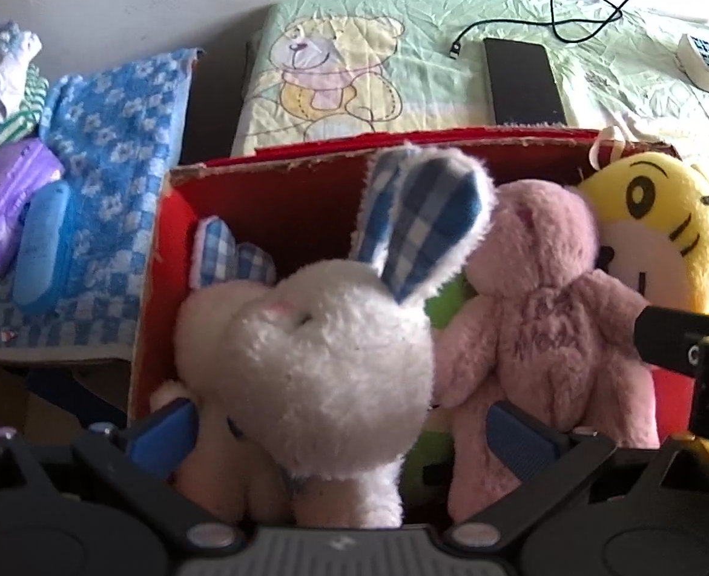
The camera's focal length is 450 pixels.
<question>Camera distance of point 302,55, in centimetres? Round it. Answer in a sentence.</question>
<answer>From where the picture was taken, point 302,55 is about 45 cm away.</answer>
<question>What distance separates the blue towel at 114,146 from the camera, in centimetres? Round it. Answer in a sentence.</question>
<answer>In camera coordinates, the blue towel at 114,146 has a depth of 43 cm.</answer>
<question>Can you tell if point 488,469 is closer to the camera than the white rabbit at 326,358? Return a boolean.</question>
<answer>false</answer>
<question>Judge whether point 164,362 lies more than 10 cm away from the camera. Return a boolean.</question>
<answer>true</answer>
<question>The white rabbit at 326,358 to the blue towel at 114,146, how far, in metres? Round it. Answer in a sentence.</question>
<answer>From the white rabbit at 326,358 to the blue towel at 114,146 it is 0.44 m.</answer>
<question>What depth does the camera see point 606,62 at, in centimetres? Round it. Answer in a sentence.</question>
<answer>The distance from the camera to point 606,62 is 42 cm.</answer>
